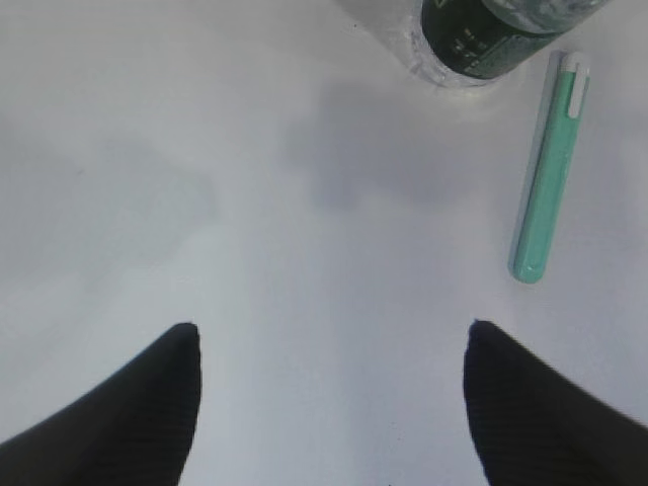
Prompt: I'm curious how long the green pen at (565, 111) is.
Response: 12.7 centimetres

